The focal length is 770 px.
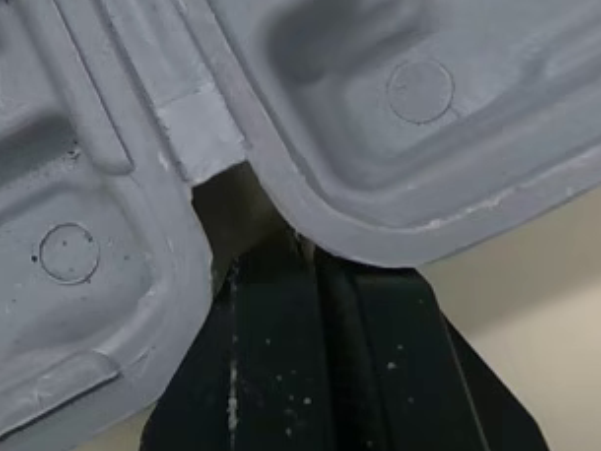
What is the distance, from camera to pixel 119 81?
0.278ft

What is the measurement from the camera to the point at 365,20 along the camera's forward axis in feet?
0.30

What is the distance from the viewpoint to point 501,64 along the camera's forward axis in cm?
9.3

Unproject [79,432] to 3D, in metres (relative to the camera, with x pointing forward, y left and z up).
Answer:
(0.084, 0.024, -0.023)

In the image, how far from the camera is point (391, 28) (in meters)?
0.09

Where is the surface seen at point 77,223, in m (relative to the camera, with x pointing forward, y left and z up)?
(0.095, 0.028, 0.000)

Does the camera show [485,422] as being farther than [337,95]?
No

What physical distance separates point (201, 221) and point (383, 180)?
22 millimetres

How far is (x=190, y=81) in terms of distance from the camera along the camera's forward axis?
3.31 inches

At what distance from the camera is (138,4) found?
0.280 feet

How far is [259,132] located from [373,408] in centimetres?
3.2

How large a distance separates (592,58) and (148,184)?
0.174 ft

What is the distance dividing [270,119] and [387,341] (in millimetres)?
27

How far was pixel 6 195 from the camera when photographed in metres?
0.10

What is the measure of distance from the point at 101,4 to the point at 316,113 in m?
0.03

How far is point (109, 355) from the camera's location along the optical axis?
0.274 ft

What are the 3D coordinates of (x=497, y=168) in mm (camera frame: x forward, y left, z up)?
(82, -21, 6)

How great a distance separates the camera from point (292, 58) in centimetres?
8.9
